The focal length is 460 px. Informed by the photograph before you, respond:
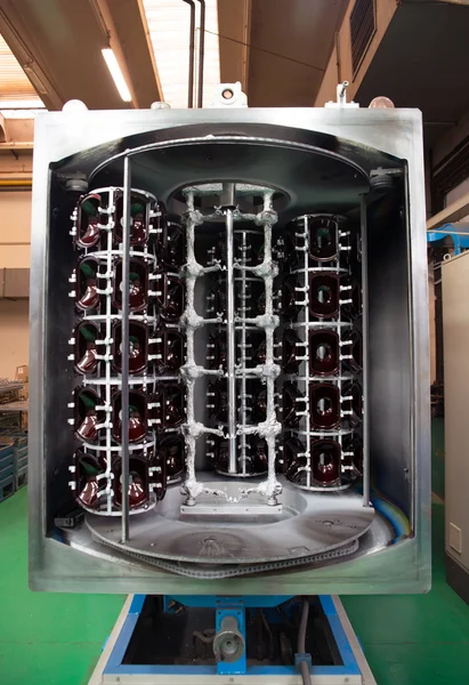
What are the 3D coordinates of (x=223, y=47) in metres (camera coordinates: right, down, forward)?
(-0.10, -2.61, 4.03)

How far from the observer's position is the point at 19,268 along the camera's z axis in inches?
235

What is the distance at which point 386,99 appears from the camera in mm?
1520

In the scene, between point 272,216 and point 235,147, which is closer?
point 235,147

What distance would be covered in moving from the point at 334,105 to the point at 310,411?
3.76 feet

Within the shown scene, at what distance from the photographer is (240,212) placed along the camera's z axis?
1.86 m

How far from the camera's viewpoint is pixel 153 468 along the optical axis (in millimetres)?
1648

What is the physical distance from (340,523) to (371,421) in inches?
24.7

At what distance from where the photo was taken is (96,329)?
64.1 inches

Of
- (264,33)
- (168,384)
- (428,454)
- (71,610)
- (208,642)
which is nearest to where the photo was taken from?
(428,454)

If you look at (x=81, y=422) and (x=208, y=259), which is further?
(x=208, y=259)

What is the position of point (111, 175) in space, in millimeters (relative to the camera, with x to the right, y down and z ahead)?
(-469, -636, 1732)

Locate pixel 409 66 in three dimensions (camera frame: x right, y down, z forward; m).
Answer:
(1.29, -2.03, 3.35)

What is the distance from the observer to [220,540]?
1.46m

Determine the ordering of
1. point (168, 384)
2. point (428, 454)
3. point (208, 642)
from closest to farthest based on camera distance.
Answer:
1. point (428, 454)
2. point (208, 642)
3. point (168, 384)

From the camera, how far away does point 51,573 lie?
1.42 meters

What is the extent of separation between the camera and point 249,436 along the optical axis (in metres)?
2.15

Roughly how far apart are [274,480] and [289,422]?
0.40 m

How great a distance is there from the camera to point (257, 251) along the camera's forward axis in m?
2.25

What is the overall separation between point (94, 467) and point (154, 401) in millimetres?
314

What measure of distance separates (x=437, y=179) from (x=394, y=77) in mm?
1825

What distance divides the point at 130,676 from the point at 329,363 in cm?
129

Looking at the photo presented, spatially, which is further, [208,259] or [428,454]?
[208,259]
